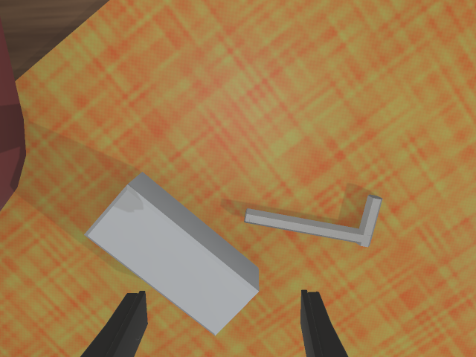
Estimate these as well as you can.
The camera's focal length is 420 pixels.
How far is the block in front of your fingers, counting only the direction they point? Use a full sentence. The forward distance from the fingertips along the gripper's axis to the block is 29 mm.
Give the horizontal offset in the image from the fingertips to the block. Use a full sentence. In the left-right direction, the block is displaced from the claw by 20 mm to the left.
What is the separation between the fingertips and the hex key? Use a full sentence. Measured from the fingertips, the hex key is 60 mm away.
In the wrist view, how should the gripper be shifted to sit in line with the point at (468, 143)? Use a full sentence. Centering the claw on the point at (468, 143) means moving it 99 mm to the right and 42 mm up.
